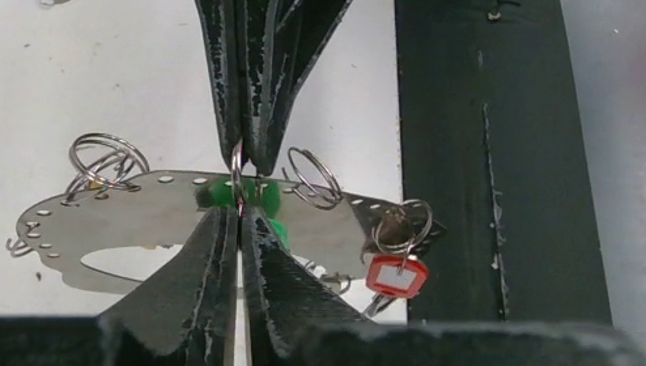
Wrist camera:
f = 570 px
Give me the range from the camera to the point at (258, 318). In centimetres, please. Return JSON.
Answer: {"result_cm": 7.9}
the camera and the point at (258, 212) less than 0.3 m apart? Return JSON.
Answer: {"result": true}
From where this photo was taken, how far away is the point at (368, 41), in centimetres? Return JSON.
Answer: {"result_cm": 44.7}
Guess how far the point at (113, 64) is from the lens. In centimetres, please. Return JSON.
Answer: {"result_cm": 42.4}
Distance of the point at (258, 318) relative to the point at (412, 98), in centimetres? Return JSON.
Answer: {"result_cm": 37.1}
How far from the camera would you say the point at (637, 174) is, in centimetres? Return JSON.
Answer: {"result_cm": 42.6}
